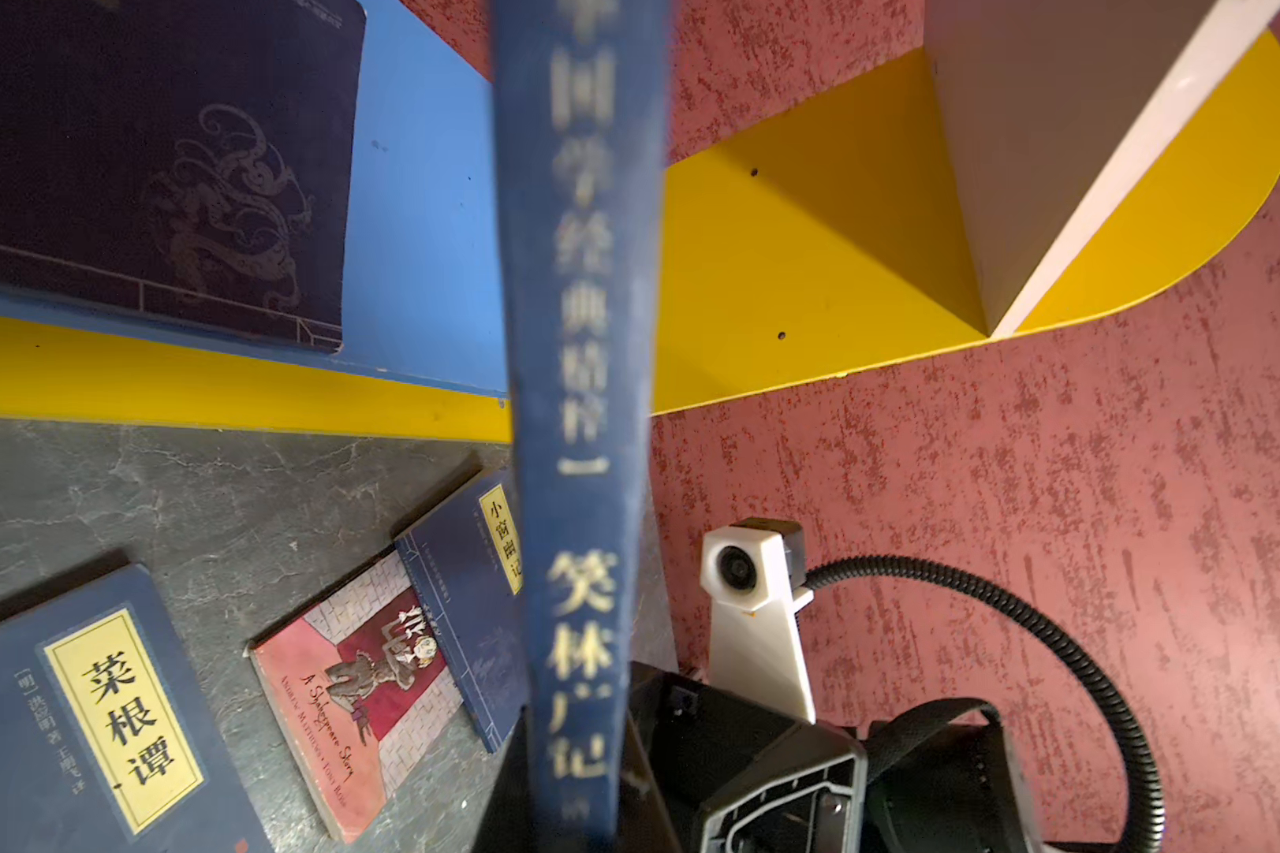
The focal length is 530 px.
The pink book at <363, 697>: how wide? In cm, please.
It's about 12.2 cm across.

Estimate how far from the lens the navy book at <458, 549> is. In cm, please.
Depth: 43.8 cm.

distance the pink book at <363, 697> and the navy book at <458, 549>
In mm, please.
Straight line: 121 mm.

